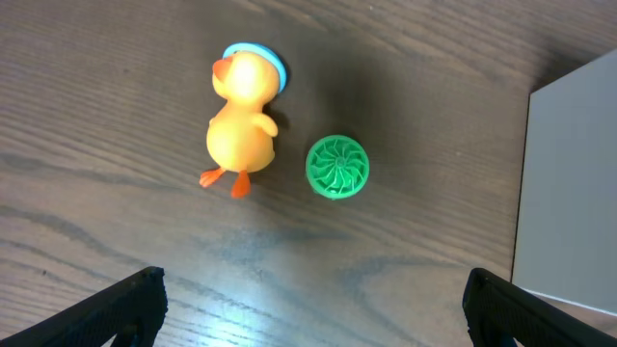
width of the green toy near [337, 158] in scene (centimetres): 5.1
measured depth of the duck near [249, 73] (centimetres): 23.6
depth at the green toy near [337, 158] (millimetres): 250
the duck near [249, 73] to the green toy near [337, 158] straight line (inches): 3.7
